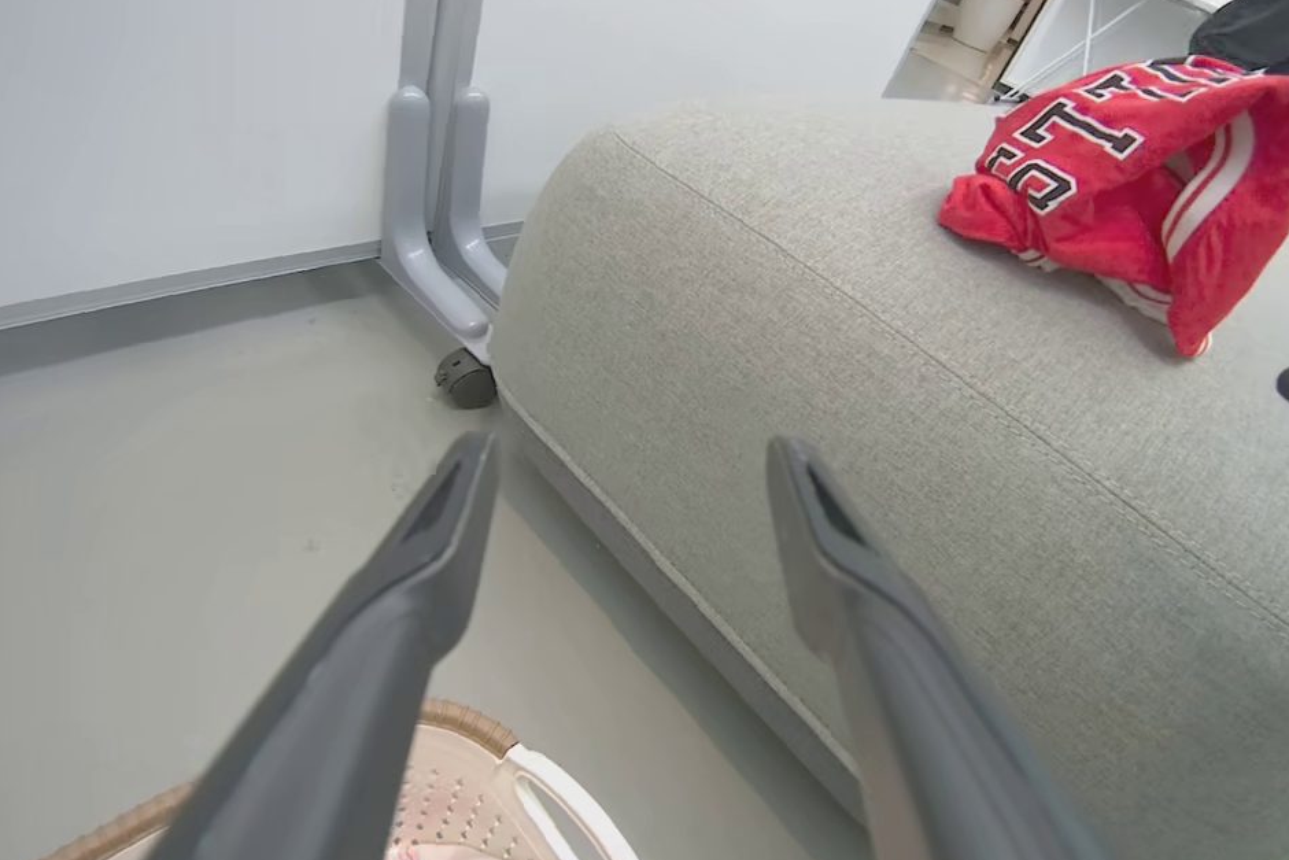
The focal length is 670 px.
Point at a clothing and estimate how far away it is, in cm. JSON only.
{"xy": [1138, 185], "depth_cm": 31.4}
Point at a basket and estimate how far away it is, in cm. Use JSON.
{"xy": [480, 779], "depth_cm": 30.1}
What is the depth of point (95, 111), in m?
0.434
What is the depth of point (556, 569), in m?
0.534
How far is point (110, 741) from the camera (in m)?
0.366
